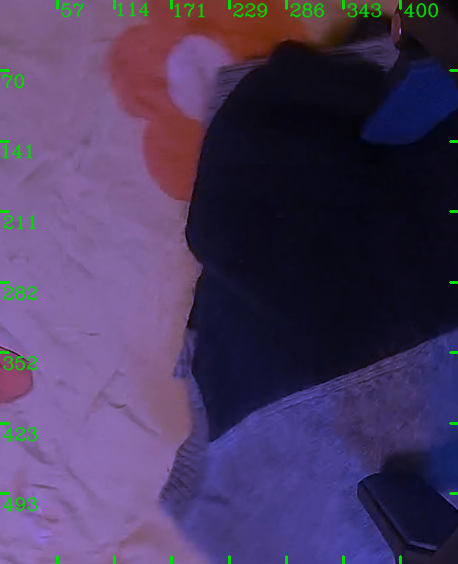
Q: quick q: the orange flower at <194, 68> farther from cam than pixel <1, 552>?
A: no
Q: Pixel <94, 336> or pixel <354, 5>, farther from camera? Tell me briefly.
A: Pixel <94, 336> is deeper.
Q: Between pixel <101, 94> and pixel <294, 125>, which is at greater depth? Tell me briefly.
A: Pixel <101, 94> is the farther one.
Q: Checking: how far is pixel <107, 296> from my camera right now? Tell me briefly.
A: About 28.2 centimeters.
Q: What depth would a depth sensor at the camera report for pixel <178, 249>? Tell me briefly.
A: Maybe 23.2 centimeters.
